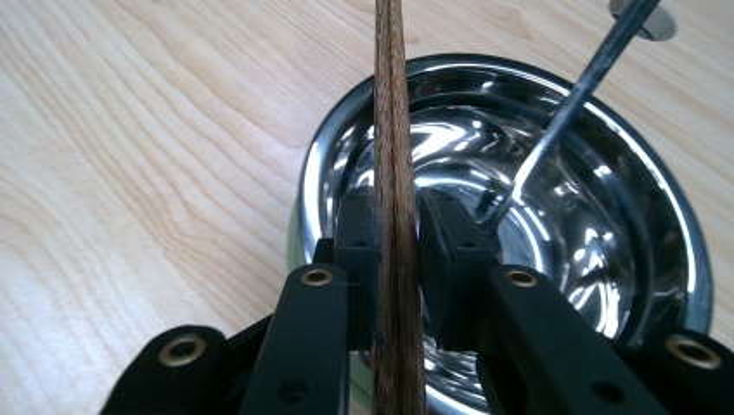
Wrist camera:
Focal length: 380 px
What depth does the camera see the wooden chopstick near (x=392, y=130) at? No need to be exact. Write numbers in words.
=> five inches
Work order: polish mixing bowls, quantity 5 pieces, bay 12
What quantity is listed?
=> 5 pieces
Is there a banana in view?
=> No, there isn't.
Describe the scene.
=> A black gripper holds a long, thin brown wooden item over a shiny round bowl. A metal utensil rests in the bowl with its handle sticking out over the rim. The bowl sits on a light surface with a wood-grain pattern.
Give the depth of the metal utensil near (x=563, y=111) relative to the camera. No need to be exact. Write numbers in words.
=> six inches
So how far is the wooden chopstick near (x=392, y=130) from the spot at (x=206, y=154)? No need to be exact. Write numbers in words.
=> four inches
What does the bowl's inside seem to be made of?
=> It seems to be made of polished metal.
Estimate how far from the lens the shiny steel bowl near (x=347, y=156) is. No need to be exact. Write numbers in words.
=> five inches
